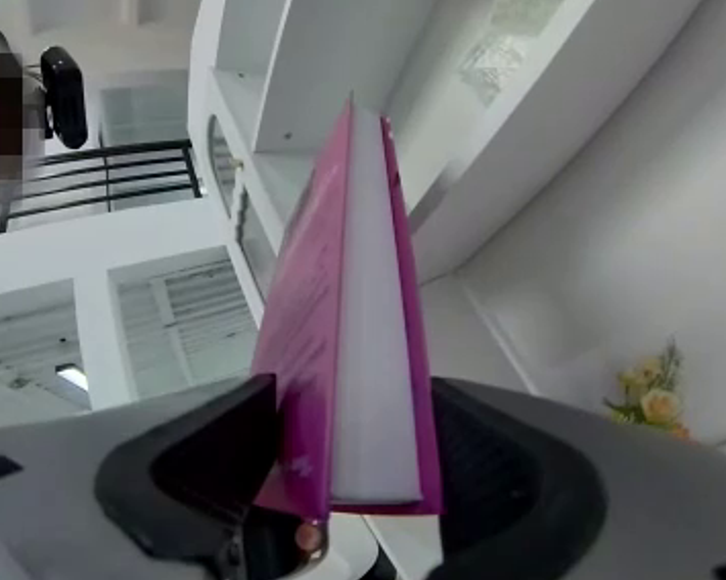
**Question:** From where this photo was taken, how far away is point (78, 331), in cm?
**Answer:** 138.7 cm

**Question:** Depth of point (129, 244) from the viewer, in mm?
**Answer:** 1574 mm

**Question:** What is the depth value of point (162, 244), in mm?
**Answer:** 1656 mm

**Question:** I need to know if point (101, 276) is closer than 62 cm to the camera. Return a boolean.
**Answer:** false

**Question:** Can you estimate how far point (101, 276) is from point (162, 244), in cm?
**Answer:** 42.5 cm

